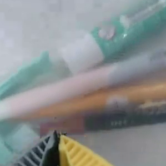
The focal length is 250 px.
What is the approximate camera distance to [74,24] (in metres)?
0.181

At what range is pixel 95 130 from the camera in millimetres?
156

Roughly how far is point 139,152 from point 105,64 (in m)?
0.063

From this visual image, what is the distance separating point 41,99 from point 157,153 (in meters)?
0.083

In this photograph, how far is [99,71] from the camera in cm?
16.2

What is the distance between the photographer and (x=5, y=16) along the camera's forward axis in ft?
0.610

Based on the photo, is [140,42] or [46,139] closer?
[46,139]

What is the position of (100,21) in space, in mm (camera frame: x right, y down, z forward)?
(12, -43, 180)

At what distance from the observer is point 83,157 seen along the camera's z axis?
111mm

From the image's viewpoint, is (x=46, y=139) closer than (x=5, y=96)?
Yes

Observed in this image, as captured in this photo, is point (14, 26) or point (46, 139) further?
point (14, 26)

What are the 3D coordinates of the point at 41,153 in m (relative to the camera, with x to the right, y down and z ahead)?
(-0.019, 0.032, 0.111)

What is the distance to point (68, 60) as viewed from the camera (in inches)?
6.57

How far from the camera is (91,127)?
0.156 meters

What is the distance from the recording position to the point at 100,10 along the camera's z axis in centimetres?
18.2

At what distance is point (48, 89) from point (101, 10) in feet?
0.225

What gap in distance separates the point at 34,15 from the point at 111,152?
0.111 m
